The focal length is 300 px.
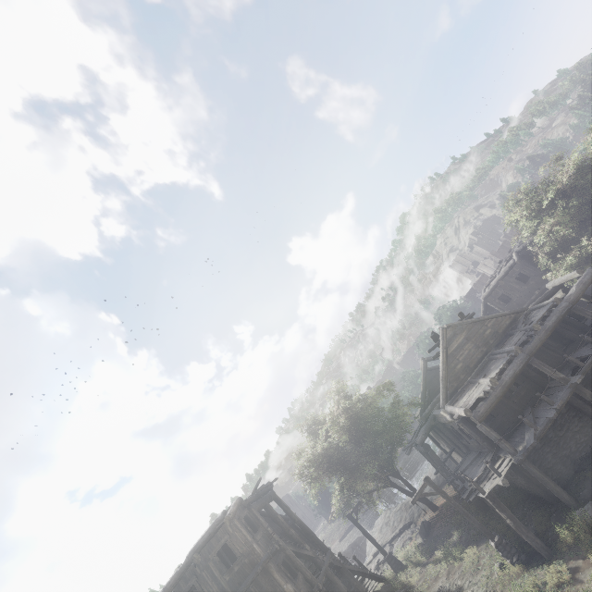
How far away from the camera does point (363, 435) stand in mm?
28078

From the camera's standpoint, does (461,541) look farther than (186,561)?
Yes

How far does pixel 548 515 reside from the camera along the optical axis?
46.1ft

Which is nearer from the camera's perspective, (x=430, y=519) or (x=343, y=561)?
(x=343, y=561)

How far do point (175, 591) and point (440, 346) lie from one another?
19.9m

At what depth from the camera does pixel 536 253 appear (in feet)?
82.4

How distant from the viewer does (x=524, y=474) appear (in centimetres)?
1515

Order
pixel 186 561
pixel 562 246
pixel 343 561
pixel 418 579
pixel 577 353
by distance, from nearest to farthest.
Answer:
1. pixel 186 561
2. pixel 577 353
3. pixel 418 579
4. pixel 343 561
5. pixel 562 246

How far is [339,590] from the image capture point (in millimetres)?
16781

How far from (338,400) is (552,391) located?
16001 mm

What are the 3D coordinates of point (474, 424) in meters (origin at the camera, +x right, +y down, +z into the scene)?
(10.27, 7.35, 16.98)

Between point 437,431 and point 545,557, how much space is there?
41.5 ft

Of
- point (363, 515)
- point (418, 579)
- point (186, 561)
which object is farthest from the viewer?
point (363, 515)

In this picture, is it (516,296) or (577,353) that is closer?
(577,353)

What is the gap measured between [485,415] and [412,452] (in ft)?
161

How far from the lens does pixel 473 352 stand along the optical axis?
62.0ft

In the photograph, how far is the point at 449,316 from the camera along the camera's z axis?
227 ft

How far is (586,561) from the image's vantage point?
10977 mm

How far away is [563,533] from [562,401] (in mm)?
5389

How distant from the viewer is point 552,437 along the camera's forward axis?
15.7 meters

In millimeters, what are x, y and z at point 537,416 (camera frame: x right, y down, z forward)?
(12290, 6133, 15039)

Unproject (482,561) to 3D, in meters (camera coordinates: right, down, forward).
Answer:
(9.62, 13.72, 15.27)

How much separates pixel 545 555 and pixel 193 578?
15966 millimetres
